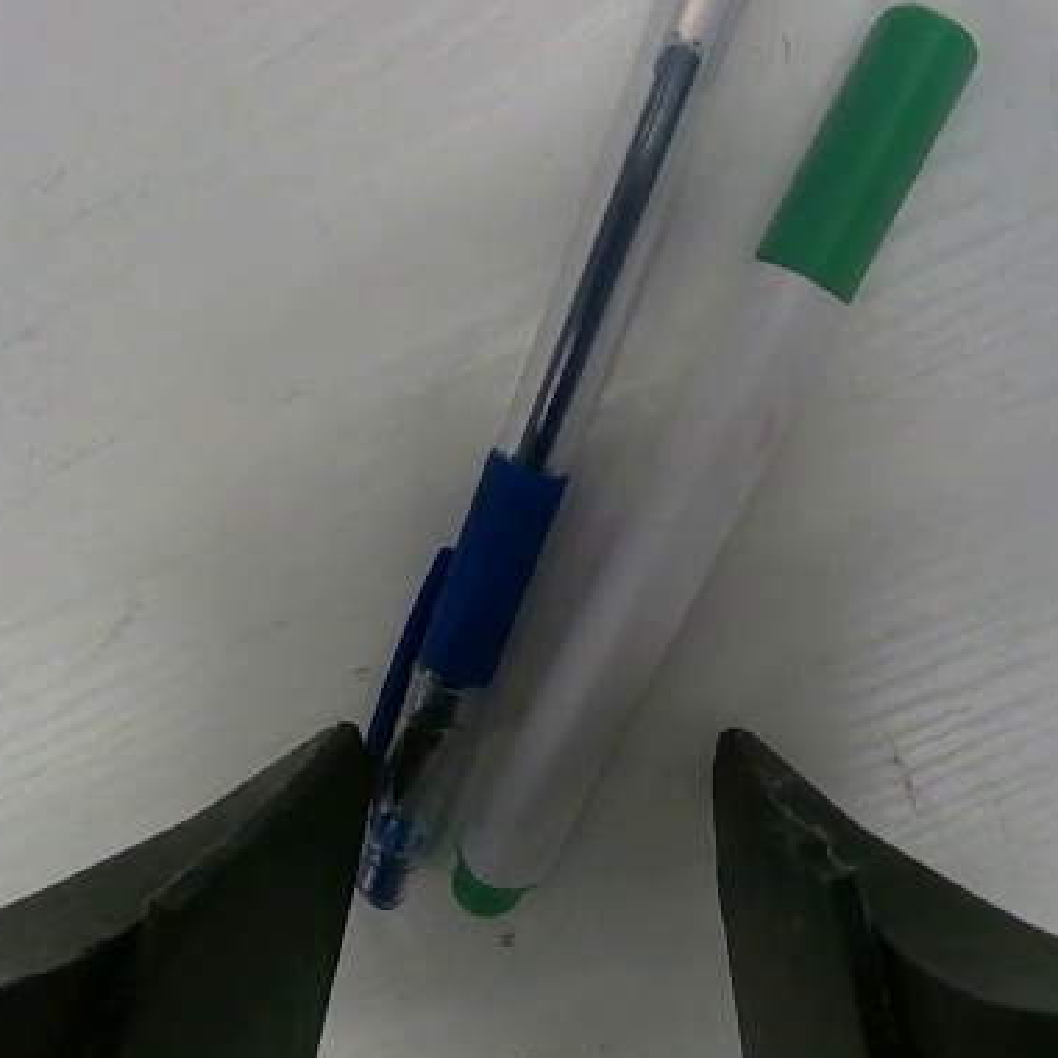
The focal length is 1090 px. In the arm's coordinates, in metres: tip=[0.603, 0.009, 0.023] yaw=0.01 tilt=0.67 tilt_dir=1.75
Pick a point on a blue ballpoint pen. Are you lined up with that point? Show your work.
Blue ballpoint pen: pixel (460, 622)
Where the gripper would land, going straight down: (536, 758)
Error right in the picture: about -0.009 m
Error up in the picture: about 0.020 m
Picture right, in the arm's axes = (cos(yaw), sin(yaw)) = (cos(0.01), sin(0.01)) = (1.000, 0.010)
Picture up, in the arm's axes = (-sin(yaw), cos(yaw)) = (-0.010, 1.000)
Move = error right * picture right + error up * picture up = -0.009 * (1.000, 0.010) + 0.020 * (-0.010, 1.000) = (-0.009, 0.020) m
New position = tip + move = (0.603, 0.009) + (-0.009, 0.020) = (0.594, 0.029) m
Length of the move = sqrt((-0.009)^2 + 0.020^2) = 0.022 m
Lined up (within 0.02 m)? 0.022 >= 0.02, so no
